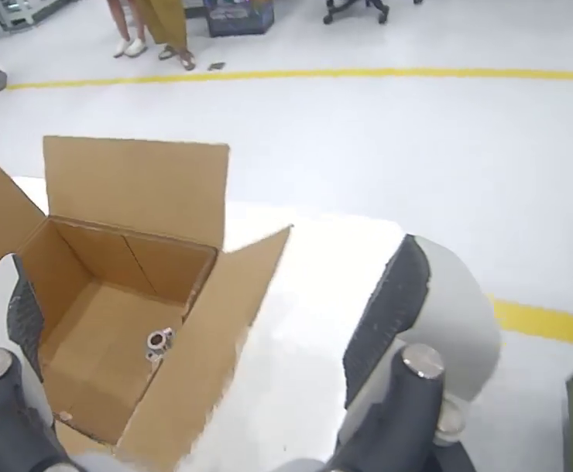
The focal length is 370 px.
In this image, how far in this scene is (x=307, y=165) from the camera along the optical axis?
1.780 meters

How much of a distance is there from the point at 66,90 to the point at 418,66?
97.82 inches

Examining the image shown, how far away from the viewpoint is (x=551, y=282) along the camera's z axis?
1292 mm

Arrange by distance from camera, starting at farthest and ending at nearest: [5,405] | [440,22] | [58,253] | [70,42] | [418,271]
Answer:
1. [70,42]
2. [440,22]
3. [58,253]
4. [418,271]
5. [5,405]

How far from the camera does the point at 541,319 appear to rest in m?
1.201

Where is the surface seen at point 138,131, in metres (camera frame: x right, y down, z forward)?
(-0.886, -0.626, 2.115)

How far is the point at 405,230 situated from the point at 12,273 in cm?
147.4

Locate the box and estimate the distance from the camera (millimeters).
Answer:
[97,304], 585 millimeters

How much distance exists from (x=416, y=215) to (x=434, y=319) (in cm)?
150.1

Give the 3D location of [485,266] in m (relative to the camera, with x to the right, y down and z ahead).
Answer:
(0.642, 0.102, 1.347)

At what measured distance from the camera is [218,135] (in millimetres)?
2017

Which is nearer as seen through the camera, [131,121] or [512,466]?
[512,466]

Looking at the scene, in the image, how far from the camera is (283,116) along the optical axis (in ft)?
6.788

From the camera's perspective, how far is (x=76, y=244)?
0.544m

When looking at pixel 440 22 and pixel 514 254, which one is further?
pixel 440 22

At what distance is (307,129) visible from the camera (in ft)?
6.451

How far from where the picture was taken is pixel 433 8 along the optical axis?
2.774 m

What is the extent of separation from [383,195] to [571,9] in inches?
84.27

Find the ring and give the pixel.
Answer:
(161,340)
